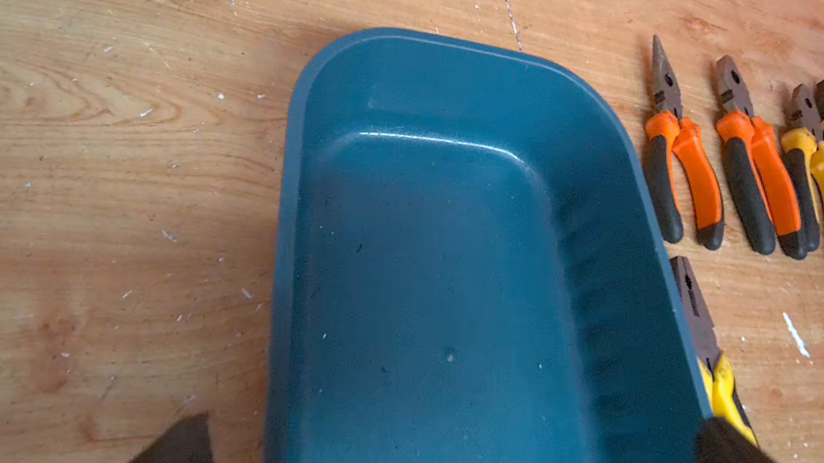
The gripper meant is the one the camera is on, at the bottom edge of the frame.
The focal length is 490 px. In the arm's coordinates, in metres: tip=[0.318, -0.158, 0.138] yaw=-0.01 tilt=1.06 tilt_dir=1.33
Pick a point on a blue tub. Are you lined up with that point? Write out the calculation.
Blue tub: pixel (489, 408)
Going straight down, the gripper lands at: (329, 459)
Error right in the image ≈ 0.070 m
Error up in the image ≈ 0.020 m
Image right, in the arm's axes = (cos(yaw), sin(yaw)) = (cos(-0.01), sin(-0.01)) = (1.000, -0.010)
Image up, in the arm's axes = (-sin(yaw), cos(yaw)) = (0.010, 1.000)
Move = error right · image right + error up · image up = 0.070 · (1.000, -0.010) + 0.020 · (0.010, 1.000) = (0.070, 0.019) m
New position = tip + move = (0.318, -0.158) + (0.070, 0.019) = (0.388, -0.139) m
Distance to move = √(0.070² + 0.019²) = 0.073 m
Lined up (within 0.02 m)? 0.073 ≥ 0.02, so no
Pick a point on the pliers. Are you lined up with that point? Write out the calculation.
Pliers: pixel (671, 132)
Going straight down, the gripper lands at: (329, 459)
Error right in the image ≈ 0.210 m
Error up in the image ≈ 0.187 m
Image right, in the arm's axes = (cos(yaw), sin(yaw)) = (cos(-0.01), sin(-0.01)) = (1.000, -0.010)
Image up, in the arm's axes = (-sin(yaw), cos(yaw)) = (0.010, 1.000)
Move = error right · image right + error up · image up = 0.210 · (1.000, -0.010) + 0.187 · (0.010, 1.000) = (0.212, 0.185) m
New position = tip + move = (0.318, -0.158) + (0.212, 0.185) = (0.530, 0.027) m
Distance to move = √(0.212² + 0.185²) = 0.281 m
Lined up (within 0.02 m)? 0.281 ≥ 0.02, so no
